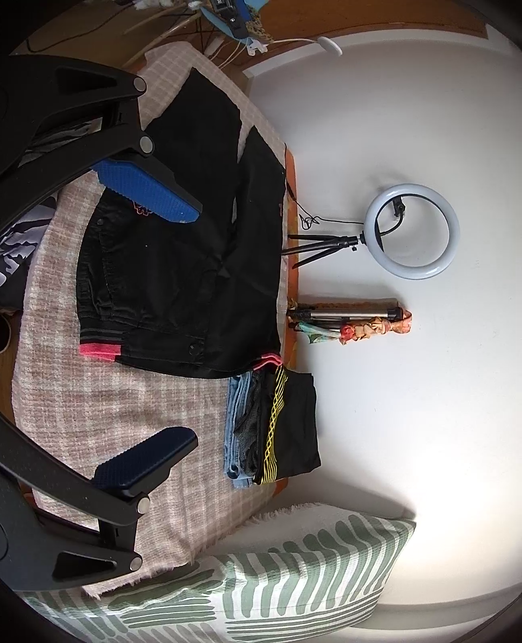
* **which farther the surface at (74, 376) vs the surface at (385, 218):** the surface at (385, 218)
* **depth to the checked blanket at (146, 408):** 298 millimeters
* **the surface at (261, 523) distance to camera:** 459 millimeters
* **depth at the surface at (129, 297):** 279 millimeters
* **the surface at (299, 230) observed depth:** 774 millimeters
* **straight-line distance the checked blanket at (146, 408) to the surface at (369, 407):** 535 millimeters
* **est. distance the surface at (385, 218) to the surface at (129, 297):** 669 millimeters
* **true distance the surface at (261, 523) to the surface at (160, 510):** 306 millimeters
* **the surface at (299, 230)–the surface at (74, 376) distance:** 744 millimeters
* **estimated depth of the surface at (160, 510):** 279 millimeters
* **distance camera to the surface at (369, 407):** 589 millimeters
